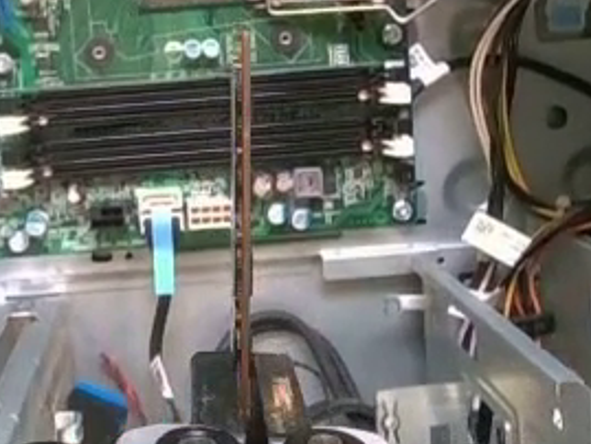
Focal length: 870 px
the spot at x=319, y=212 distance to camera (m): 0.365
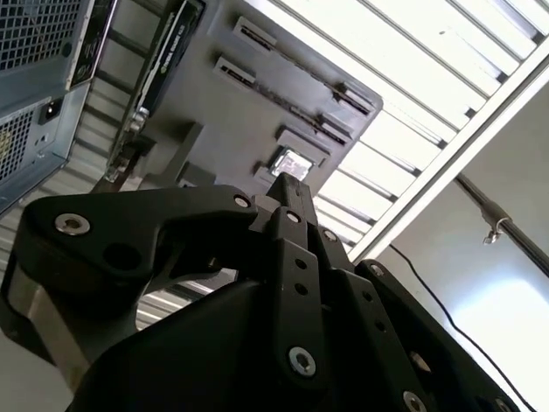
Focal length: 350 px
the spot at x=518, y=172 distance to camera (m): 1.229
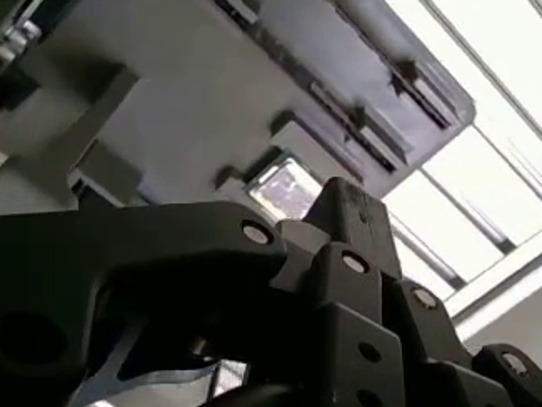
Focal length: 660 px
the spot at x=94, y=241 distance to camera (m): 0.094
